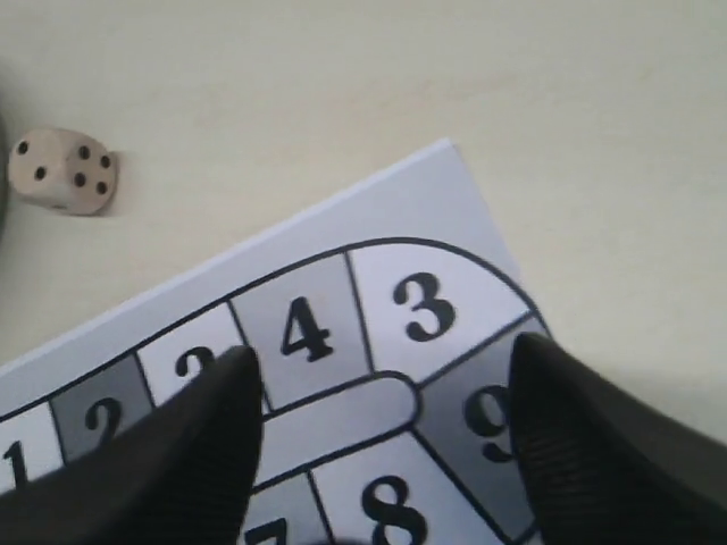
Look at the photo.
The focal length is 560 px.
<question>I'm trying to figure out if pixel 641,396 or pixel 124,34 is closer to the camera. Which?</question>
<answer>Pixel 641,396.</answer>
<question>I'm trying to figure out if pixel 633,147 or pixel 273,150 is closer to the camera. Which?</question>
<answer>Pixel 633,147.</answer>
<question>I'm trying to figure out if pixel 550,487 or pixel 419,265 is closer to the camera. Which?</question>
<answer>Pixel 550,487.</answer>
